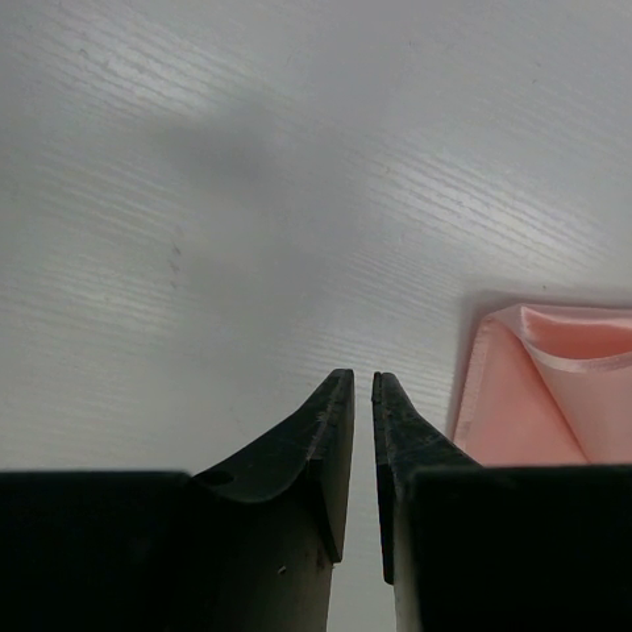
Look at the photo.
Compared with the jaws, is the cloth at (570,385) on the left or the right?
right
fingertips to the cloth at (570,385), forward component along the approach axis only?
3.0 in
